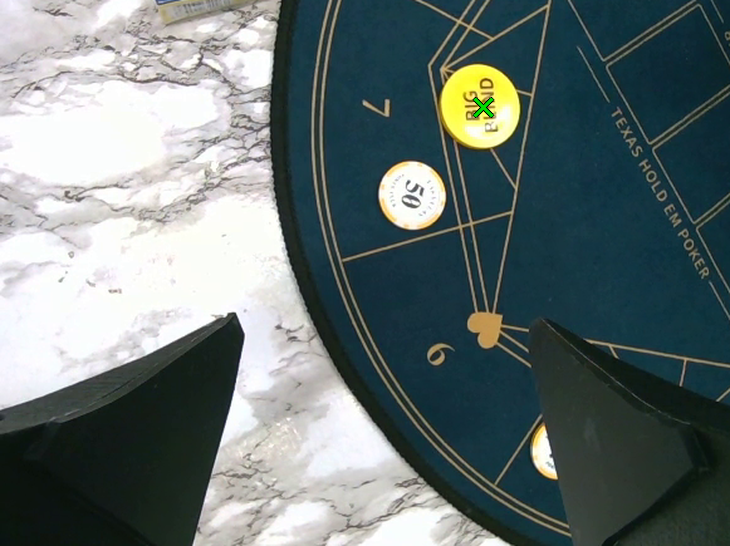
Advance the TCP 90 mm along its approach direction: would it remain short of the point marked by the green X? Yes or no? yes
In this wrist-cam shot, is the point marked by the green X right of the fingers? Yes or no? yes
